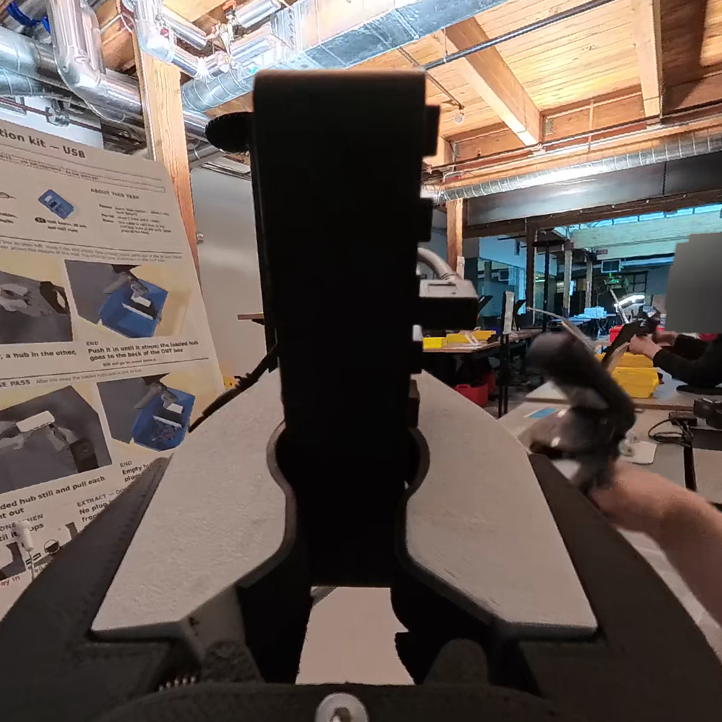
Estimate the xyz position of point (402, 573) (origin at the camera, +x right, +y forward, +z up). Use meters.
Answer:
(0.006, 0.069, -0.034)

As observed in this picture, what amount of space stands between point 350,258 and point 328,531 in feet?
0.191

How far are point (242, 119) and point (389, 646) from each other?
205.2cm

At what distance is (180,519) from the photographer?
7.6 centimetres

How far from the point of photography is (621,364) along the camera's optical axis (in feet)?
7.130

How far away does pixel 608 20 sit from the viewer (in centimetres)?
417.5

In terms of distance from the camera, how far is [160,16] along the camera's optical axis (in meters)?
2.750

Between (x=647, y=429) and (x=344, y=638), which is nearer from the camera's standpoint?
(x=344, y=638)

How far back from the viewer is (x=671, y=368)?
2107 mm

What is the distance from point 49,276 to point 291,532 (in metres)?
0.452

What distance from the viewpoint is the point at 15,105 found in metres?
3.422

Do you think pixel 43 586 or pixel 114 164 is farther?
pixel 114 164

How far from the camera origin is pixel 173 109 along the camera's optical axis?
9.971 ft

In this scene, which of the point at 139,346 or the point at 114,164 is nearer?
the point at 139,346

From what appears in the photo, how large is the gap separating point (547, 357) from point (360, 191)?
340mm

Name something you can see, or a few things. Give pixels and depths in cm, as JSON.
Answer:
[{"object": "grey plug", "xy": [446, 297], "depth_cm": 9.9}, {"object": "black USB hub", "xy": [342, 242], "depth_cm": 7.2}, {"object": "instruction poster", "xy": [18, 331], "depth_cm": 38.7}]

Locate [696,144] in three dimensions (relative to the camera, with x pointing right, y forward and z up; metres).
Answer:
(3.510, 5.089, 2.203)

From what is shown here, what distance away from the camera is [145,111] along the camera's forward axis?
9.804ft
